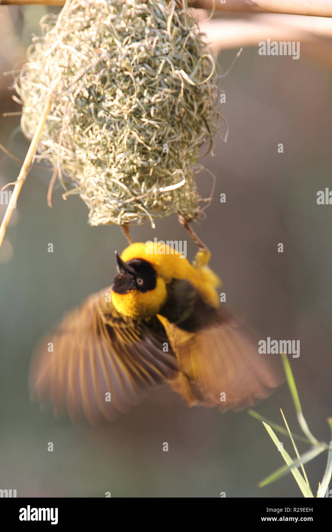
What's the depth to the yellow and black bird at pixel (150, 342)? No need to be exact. Approximately 370 mm
